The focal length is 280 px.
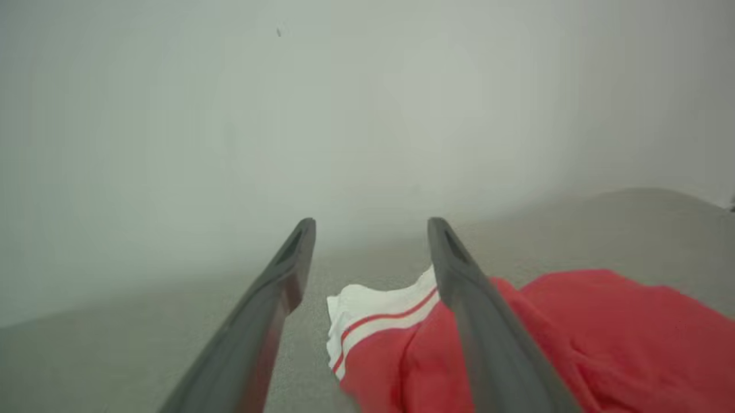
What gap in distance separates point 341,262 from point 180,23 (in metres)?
0.332

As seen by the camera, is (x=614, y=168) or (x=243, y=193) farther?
(x=614, y=168)

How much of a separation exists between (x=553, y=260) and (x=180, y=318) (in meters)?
0.401

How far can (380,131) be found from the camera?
419 millimetres

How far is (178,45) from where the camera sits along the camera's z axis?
307 mm

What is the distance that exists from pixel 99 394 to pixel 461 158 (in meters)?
0.522

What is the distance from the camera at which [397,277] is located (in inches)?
11.64

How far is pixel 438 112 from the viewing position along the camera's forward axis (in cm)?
43.0

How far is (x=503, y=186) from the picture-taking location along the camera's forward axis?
533 millimetres

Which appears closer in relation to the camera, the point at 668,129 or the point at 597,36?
the point at 597,36

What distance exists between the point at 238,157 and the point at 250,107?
0.071 metres

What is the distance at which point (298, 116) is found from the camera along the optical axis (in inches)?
14.93

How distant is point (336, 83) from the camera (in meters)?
0.373

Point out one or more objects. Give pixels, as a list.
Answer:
- white band (378, 312)

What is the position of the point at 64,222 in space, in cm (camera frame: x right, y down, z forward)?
(-42.1, 0.6, 35.5)

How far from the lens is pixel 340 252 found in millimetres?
499

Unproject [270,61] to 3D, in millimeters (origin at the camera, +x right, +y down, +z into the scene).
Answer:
(-123, -199, 341)

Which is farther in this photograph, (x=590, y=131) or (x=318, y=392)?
(x=590, y=131)
